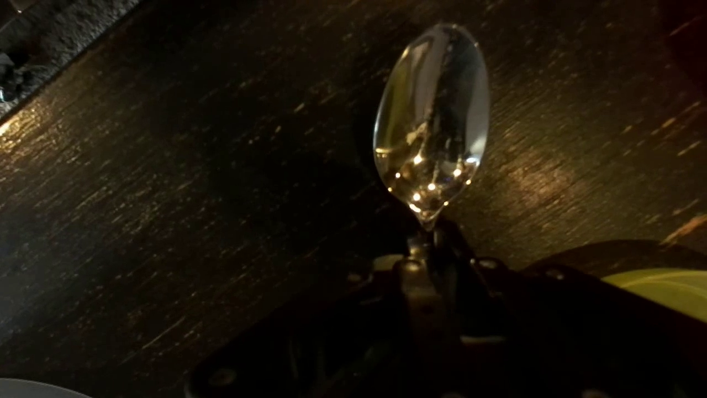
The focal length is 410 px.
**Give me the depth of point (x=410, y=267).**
Approximately 12.7 cm

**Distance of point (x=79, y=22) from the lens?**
Approximately 48.9 cm

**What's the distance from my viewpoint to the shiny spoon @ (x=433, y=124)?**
Approximately 14.9 cm

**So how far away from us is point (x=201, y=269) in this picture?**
Approximately 17.4 cm

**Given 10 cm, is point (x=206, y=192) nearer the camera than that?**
No

